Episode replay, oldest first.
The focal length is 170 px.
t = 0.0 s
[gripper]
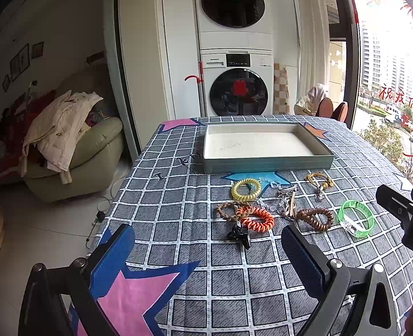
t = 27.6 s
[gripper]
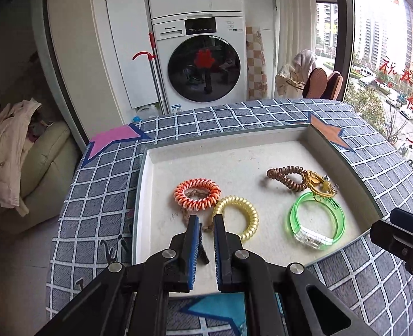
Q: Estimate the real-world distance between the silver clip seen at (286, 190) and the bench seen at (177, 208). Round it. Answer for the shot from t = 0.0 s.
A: about 19 centimetres
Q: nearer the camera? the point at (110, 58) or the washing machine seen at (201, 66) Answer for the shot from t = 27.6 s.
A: the point at (110, 58)
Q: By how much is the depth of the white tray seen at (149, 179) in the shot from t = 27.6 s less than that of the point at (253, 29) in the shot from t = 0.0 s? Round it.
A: 79 centimetres
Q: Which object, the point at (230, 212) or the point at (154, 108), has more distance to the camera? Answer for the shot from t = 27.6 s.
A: the point at (154, 108)
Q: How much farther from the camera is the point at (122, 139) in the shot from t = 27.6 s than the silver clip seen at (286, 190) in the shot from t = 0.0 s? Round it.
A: 8 centimetres
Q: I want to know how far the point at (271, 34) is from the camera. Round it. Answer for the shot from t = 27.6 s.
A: about 103 centimetres
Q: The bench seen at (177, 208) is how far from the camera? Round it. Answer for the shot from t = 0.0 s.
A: about 28 centimetres
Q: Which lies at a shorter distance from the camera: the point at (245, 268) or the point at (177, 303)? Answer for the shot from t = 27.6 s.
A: the point at (245, 268)
